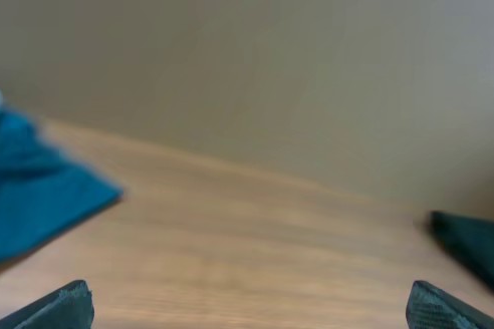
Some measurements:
<question>How far ahead, along the approach direction, is the navy garment at <29, 194> from the gripper fingers? Answer in a sentence.</question>
<answer>The remaining forward travel before the fingers are even with the navy garment at <29, 194> is 24.3 cm.</answer>
<question>left or right for the navy garment at <29, 194>
Answer in a sentence.</question>
<answer>Aligning the TCP with the navy garment at <29, 194> requires a shift to the left.</answer>
